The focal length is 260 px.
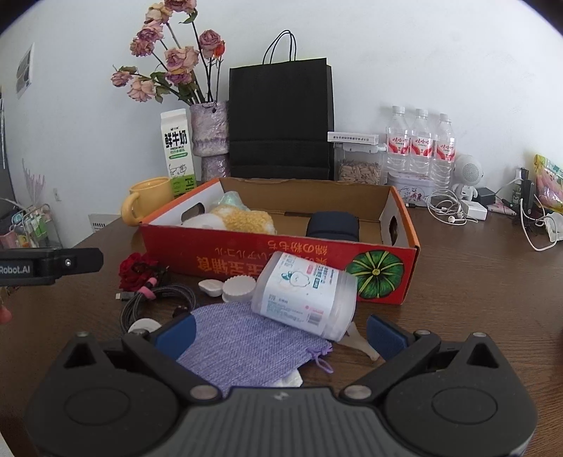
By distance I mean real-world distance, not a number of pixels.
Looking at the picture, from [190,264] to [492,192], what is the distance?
726mm

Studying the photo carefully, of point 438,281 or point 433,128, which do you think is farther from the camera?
point 433,128

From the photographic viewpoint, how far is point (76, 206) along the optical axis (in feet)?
3.638

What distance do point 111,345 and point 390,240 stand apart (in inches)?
13.29

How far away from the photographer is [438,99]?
0.491m

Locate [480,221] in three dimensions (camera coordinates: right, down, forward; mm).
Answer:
(440, -72, 456)

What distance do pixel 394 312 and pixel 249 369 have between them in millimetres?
160

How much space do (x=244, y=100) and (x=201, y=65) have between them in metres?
0.191

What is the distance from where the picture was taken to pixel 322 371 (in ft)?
0.642

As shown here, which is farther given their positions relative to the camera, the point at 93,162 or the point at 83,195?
the point at 83,195

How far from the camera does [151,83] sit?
0.491 m

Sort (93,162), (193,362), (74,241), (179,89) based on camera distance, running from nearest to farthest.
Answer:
(193,362) → (179,89) → (93,162) → (74,241)

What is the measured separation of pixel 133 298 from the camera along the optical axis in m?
0.255

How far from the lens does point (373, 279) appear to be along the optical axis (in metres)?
0.247

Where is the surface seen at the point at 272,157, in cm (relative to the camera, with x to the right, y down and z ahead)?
(-2.3, -23.2, 59.9)

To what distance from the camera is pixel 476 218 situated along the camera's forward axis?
46.1cm

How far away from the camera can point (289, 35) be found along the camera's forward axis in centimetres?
51.0

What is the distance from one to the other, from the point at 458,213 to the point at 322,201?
305 millimetres

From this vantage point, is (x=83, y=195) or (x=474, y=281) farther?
(x=83, y=195)

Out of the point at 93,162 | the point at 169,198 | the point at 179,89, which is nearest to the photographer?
the point at 169,198

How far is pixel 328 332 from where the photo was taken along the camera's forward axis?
0.204m

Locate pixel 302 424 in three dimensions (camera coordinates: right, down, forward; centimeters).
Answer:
(0.4, 3.5, 4.6)

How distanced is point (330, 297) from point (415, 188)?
1.426 ft
